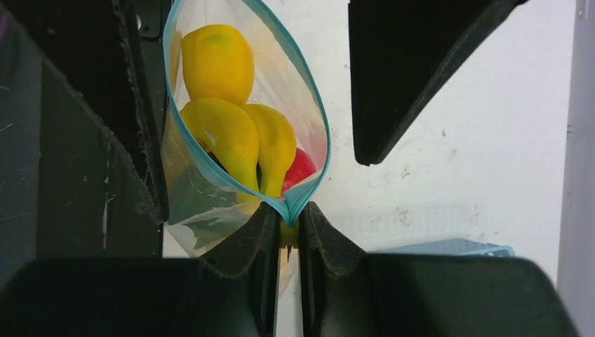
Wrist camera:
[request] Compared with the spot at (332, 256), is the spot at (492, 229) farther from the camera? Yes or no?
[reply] yes
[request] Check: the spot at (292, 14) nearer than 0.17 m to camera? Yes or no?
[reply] no
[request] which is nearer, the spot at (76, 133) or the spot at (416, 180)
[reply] the spot at (76, 133)
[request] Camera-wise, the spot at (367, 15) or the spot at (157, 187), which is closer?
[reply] the spot at (157, 187)
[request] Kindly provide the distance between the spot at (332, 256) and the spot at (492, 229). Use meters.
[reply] about 0.569 m
